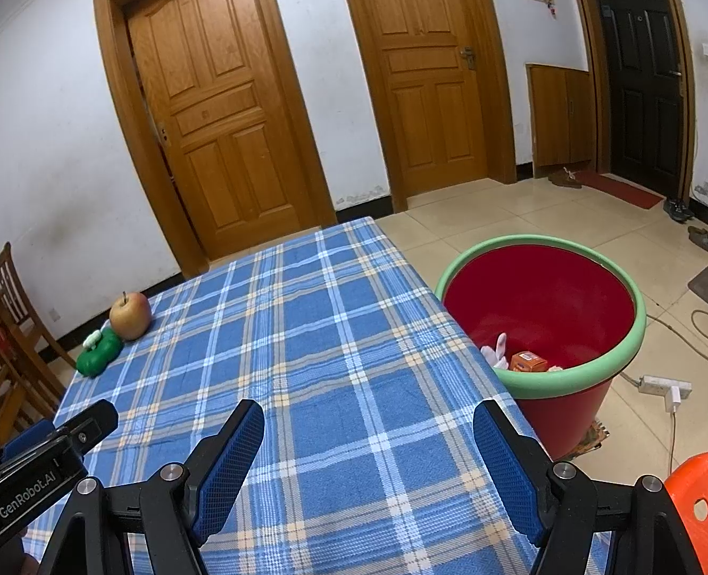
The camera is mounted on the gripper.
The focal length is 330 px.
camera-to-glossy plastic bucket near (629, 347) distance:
20.8 cm
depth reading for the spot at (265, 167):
187.6 cm
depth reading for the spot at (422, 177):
215.8 cm
